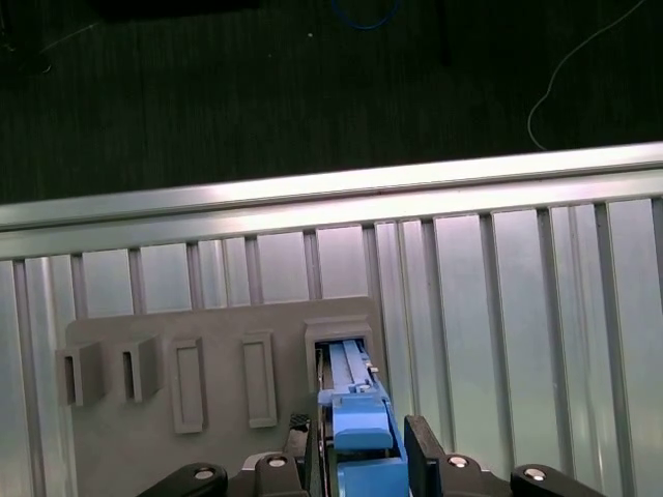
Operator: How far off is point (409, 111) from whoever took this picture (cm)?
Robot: 108.4
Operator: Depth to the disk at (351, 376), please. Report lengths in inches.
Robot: 6.5
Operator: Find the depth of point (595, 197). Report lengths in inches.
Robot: 10.9
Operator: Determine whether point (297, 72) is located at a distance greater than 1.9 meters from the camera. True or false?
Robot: false
